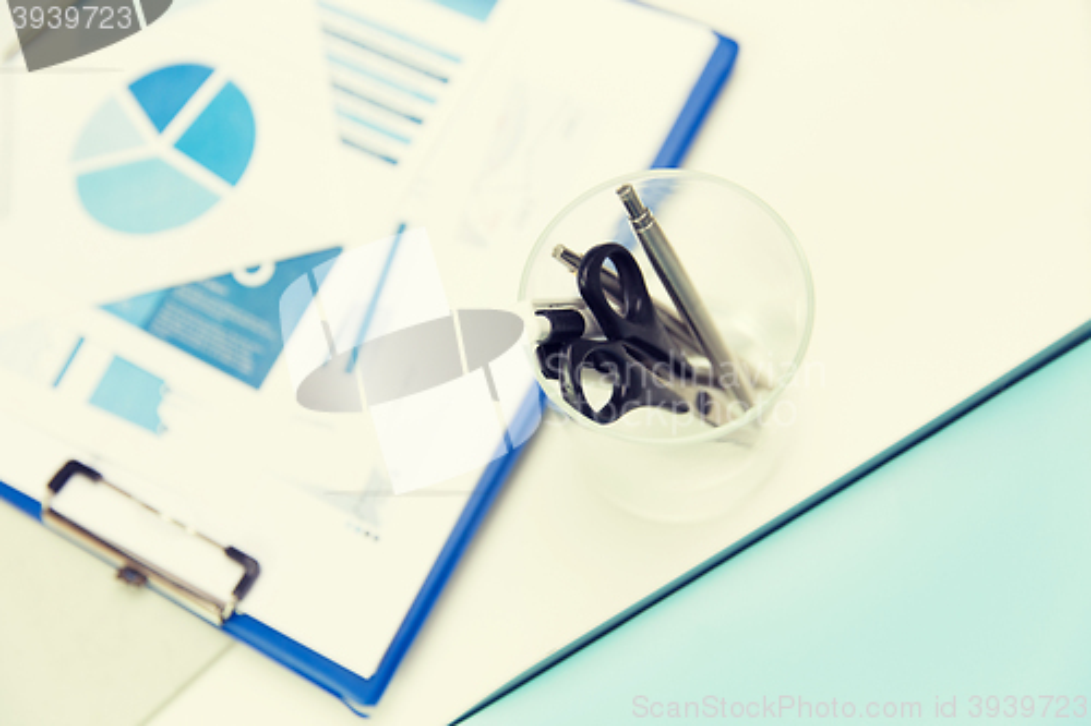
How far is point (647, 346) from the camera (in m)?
0.292
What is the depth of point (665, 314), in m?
0.274
